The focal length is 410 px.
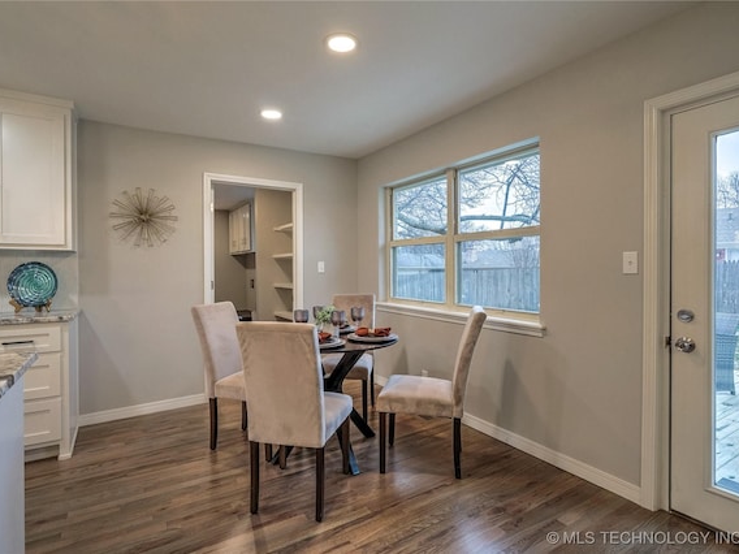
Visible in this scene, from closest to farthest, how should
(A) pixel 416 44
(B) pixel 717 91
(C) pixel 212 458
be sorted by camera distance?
(B) pixel 717 91 → (A) pixel 416 44 → (C) pixel 212 458

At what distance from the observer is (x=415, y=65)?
2.43 meters

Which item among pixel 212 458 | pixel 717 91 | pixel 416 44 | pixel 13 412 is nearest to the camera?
pixel 13 412

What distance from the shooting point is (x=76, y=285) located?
125 inches

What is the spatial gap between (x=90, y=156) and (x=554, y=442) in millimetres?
3980

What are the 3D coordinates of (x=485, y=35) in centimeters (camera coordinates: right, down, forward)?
(60, -125, 213)

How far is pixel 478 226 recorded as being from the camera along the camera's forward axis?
10.8 feet

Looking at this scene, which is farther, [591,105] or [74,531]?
[591,105]

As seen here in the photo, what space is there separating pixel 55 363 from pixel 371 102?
276cm

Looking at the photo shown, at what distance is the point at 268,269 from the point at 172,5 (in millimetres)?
3636

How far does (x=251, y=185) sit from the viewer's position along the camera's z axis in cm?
397

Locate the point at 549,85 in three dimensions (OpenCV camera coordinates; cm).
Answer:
(112, -119, 255)

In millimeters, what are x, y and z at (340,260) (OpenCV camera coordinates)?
(-322, -178, 4503)

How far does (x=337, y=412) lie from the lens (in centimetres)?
219

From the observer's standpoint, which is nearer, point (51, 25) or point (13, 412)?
point (13, 412)

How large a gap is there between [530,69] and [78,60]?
266 centimetres

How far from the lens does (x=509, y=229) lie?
2976mm

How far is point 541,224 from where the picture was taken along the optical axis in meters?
2.64

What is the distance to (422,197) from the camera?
3922mm

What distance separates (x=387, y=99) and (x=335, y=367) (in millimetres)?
1959

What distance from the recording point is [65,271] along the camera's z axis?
3144mm

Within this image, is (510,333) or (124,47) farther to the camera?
(510,333)

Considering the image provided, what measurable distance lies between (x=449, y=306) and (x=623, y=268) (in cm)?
155
